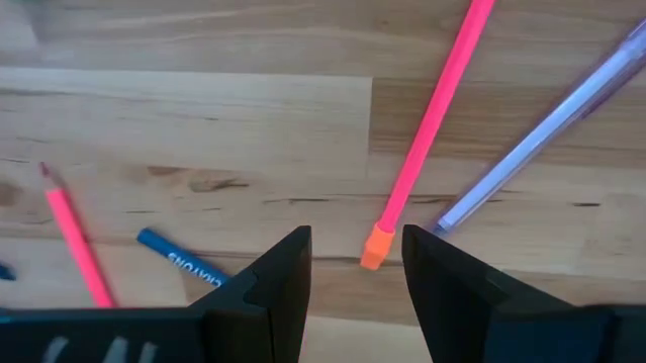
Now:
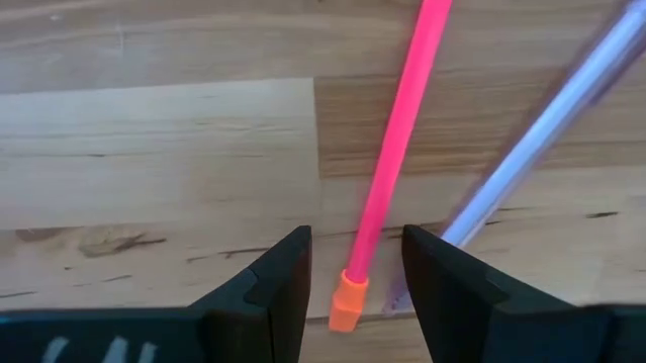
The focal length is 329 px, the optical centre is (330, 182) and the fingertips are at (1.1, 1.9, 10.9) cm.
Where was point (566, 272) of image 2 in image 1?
[552, 248]
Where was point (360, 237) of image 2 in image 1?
[392, 200]
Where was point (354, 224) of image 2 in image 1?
[388, 190]
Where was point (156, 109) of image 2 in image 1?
[258, 90]
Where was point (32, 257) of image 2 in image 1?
[156, 186]
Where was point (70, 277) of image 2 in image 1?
[180, 204]
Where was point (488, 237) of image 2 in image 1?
[489, 211]
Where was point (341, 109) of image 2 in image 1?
[390, 103]
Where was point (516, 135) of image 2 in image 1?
[520, 137]
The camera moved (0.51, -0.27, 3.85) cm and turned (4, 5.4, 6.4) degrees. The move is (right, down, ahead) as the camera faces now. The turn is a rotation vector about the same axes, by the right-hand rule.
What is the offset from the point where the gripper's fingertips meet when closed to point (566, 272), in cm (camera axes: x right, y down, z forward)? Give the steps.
In image 1: (552, 248)
Lens distortion: small
Without the rotation = (552, 248) rotated by (-4, -5.4, -6.4) degrees = (519, 245)
Shift in x = 519 − 566 = -47 px
Pixels from centre = 519 − 330 = 189 px
Depth = (focal length × move right − pixels from centre × move ahead) ÷ shift = (329 × 0.51 − 189 × 3.85) ÷ (-47) = (167.79 − 727.65) ÷ (-47) = -559.86 ÷ (-47) = 11.9 cm
Right of the camera = (x − centre x) × depth ÷ focal length = (566 − 330) × 11.9 ÷ 329 = 8.5 cm
Down from the camera = (y − centre y) × depth ÷ focal length = (272 − 182) × 11.9 ÷ 329 = 3.3 cm
Offset = (right, down, depth) − fingertips = (8.5, 3.3, 11.9) − (1.1, 1.9, 10.9) = (7.4, 1.4, 1.0) cm
Between the fingers? no
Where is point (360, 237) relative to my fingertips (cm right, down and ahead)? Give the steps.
In image 1: (392, 200)
Lens distortion: small
Without the rotation = (392, 200) rotated by (-4, -5.4, -6.4) degrees = (364, 217)
Shift in y = 217 − 237 = -20 px
Pixels from centre = 217 − 182 = 35 px
Depth = (focal length × move down − pixels from centre × move ahead) ÷ shift = (329 × (-0.27) − 35 × 3.85) ÷ (-20) = (-88.83 − 134.75) ÷ (-20) = -223.58 ÷ (-20) = 11.2 cm
Right of the camera = (x − centre x) × depth ÷ focal length = (360 − 330) × 11.2 ÷ 329 = 1.0 cm
Down from the camera = (y − centre y) × depth ÷ focal length = (237 − 182) × 11.2 ÷ 329 = 1.9 cm
Offset = (right, down, depth) − fingertips = (1.0, 1.9, 11.2) − (1.1, 1.9, 10.9) = (-0.1, 0.0, 0.3) cm
Between the fingers? yes
